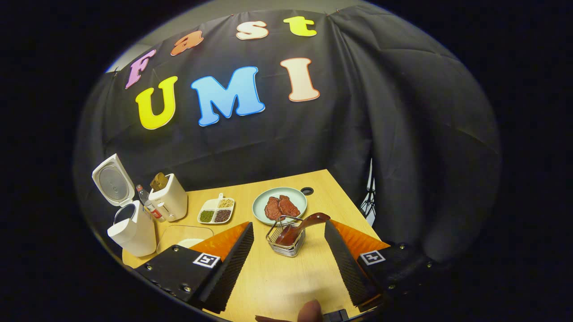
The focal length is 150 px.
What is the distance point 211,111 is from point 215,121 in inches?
2.53

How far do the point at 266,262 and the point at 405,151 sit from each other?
71.0 cm

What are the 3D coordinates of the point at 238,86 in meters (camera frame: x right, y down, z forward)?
(-0.238, -0.435, 0.586)

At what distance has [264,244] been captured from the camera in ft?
1.201

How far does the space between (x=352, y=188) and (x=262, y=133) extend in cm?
62.1

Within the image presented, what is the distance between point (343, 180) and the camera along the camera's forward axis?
2.589 feet

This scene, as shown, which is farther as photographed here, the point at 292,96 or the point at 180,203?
the point at 292,96

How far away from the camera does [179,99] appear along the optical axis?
522 mm

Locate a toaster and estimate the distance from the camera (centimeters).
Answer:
(169,201), 41.6 centimeters

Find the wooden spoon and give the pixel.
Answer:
[300,227]

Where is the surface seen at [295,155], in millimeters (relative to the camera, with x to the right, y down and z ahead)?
(47, -54, 783)

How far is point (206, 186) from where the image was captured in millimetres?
769

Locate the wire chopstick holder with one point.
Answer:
(286, 243)

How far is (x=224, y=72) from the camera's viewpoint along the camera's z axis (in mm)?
530

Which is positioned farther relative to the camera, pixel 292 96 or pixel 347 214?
pixel 292 96

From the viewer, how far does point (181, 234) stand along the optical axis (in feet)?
1.290

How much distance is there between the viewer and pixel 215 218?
0.468 metres

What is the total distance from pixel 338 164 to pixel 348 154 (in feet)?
0.290

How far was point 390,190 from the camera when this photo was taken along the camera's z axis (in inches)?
22.12

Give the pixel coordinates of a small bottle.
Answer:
(146, 201)

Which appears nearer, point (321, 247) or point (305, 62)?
point (321, 247)
